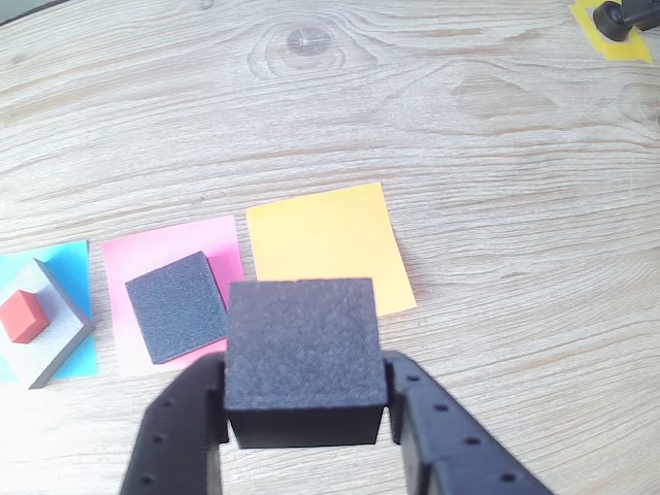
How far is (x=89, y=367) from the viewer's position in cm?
21.8

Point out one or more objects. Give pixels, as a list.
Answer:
- orange paper [330,242]
- pink paper [126,263]
- black cube [301,356]

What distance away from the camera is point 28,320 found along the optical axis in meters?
0.200
